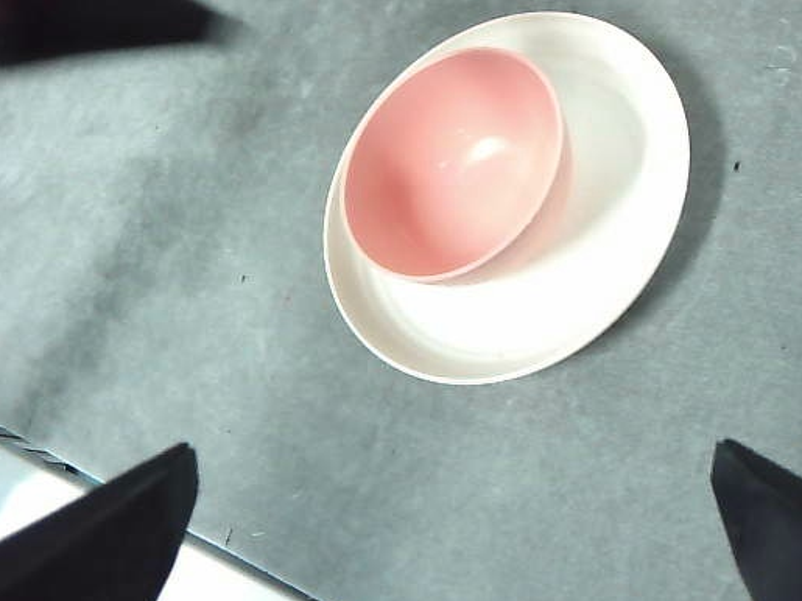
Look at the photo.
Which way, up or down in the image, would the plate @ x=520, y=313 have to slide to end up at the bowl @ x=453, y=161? up
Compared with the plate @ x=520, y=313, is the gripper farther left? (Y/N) Y
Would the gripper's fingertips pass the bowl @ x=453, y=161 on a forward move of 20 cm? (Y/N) N
